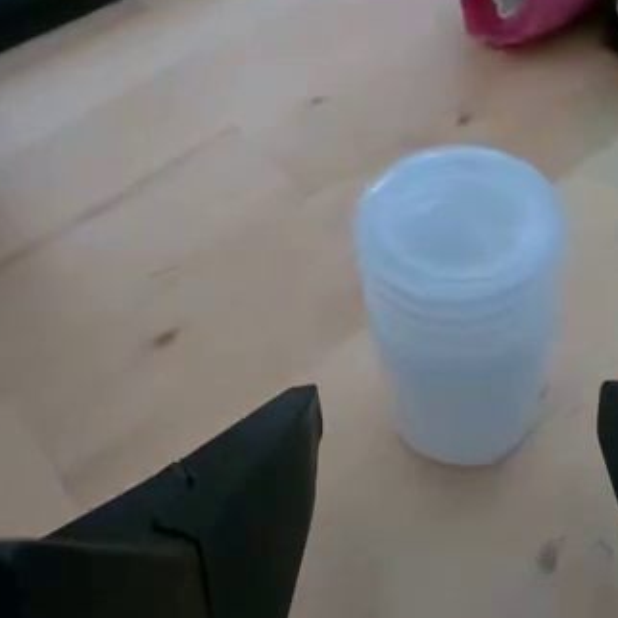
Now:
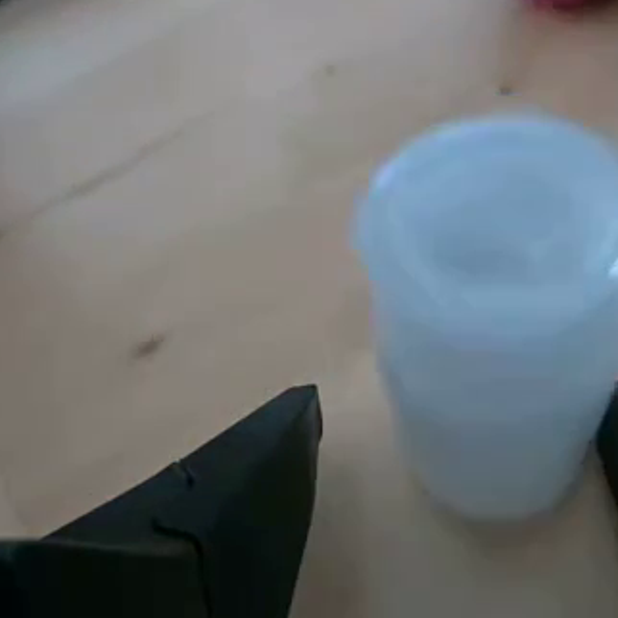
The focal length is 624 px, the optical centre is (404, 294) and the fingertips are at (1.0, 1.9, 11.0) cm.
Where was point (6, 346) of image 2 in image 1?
[38, 344]
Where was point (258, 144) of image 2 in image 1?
[252, 169]
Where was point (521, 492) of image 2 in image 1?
[483, 438]
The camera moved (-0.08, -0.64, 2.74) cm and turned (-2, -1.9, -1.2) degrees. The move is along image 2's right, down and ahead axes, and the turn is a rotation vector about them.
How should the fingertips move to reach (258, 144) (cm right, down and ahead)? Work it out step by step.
Match in image 1: (252, 169)
Lens distortion: small
Corrected for the turn = (252, 169) rotated by (2, 1.9, 1.2) degrees = (276, 144)
Disparity in x = 276 - 258 = 18 px
Pixels from centre = 276 - 404 = -128 px
Depth = (focal length * move right - pixels from centre * move ahead) / disparity = (624 * (-0.08) - (-128) * 2.74) / 18 = (-49.92 - (-350.72)) / 18 = 300.8 / 18 = 16.7 cm
Right of the camera = (x - centre x) * depth / focal length = (258 - 404) * 16.7 / 624 = -3.9 cm
Down from the camera = (y - centre y) * depth / focal length = (144 - 294) * 16.7 / 624 = -4.0 cm
Offset = (right, down, depth) - fingertips = (-3.9, -4.0, 16.7) - (1.0, 1.9, 11.0) = (-4.9, -5.9, 5.7) cm
Would the fingertips close on that exact spot? no
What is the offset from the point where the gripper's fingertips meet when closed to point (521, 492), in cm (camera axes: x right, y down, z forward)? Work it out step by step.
Match in image 1: (483, 438)
Lens distortion: small
Corrected for the turn = (483, 438) rotated by (2, 1.9, 1.2) degrees = (501, 418)
Disparity in y = 418 - 492 = -74 px
Pixels from centre = 418 - 294 = 124 px
Depth = (focal length * move down - pixels from centre * move ahead) / disparity = (624 * (-0.64) - 124 * 2.74) / (-74) = (-399.36 - 339.76) / (-74) = -739.12 / (-74) = 10.0 cm
Right of the camera = (x - centre x) * depth / focal length = (521 - 404) * 10.0 / 624 = 1.9 cm
Down from the camera = (y - centre y) * depth / focal length = (492 - 294) * 10.0 / 624 = 3.2 cm
Offset = (right, down, depth) - fingertips = (1.9, 3.2, 10.0) - (1.0, 1.9, 11.0) = (0.9, 1.3, -1.0) cm
Would the fingertips close on that exact spot? yes
